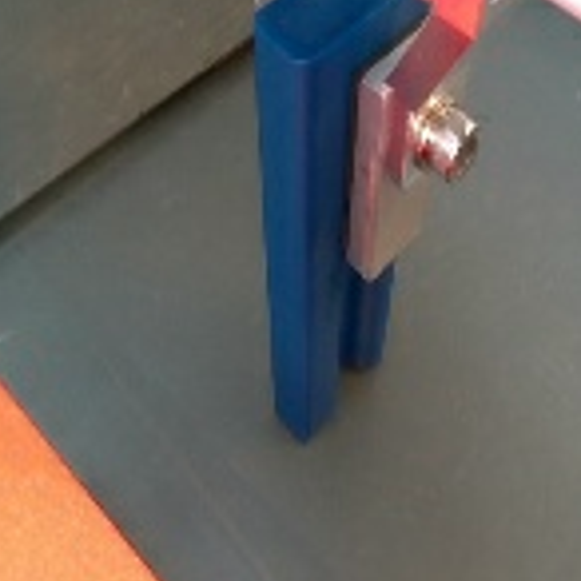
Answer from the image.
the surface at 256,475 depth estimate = 7.1 inches
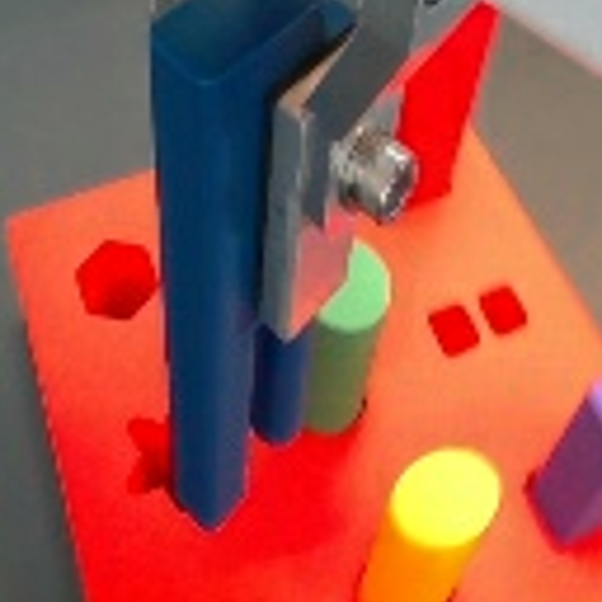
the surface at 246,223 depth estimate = 5.1 inches
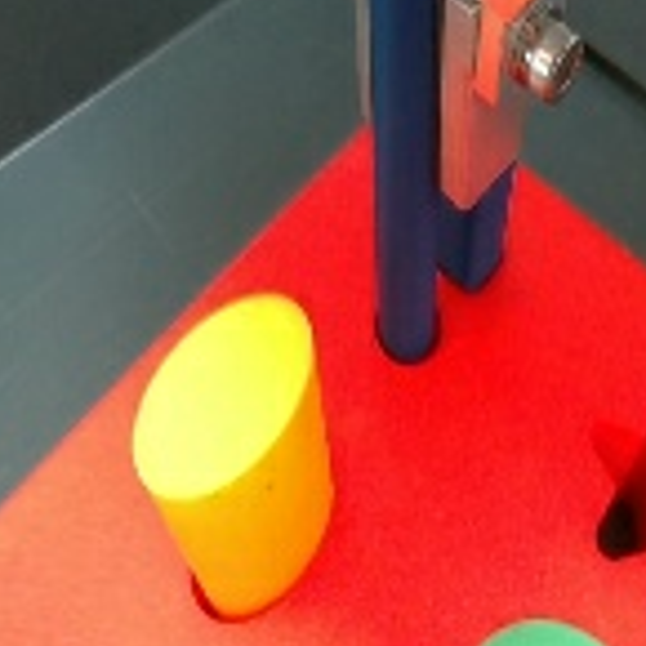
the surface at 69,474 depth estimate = 7.0 inches
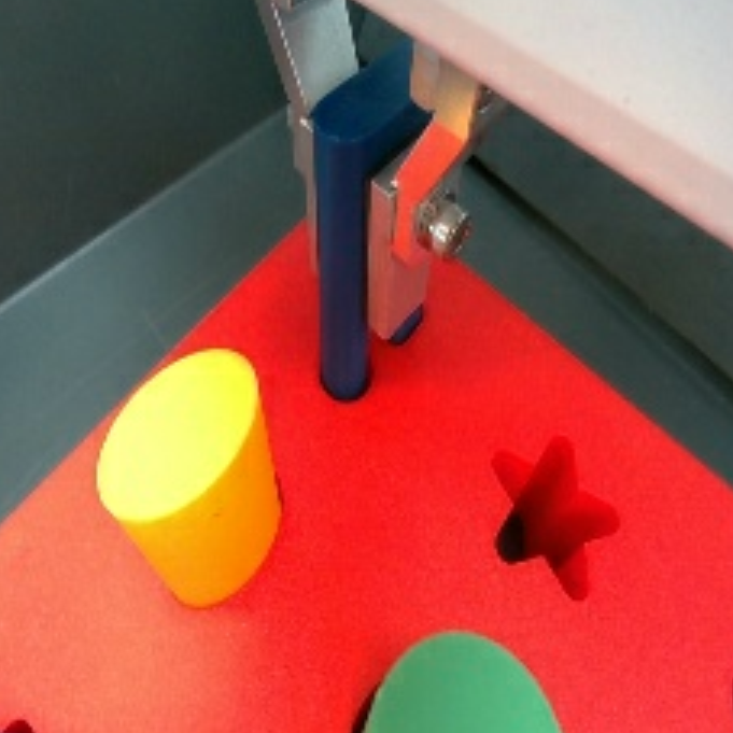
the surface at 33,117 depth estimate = 8.3 inches
